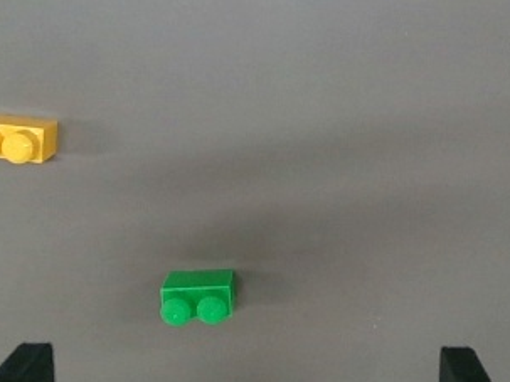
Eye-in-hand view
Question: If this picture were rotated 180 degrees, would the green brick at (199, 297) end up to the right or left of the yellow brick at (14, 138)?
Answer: left

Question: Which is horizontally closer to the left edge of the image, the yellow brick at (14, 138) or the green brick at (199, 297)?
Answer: the yellow brick

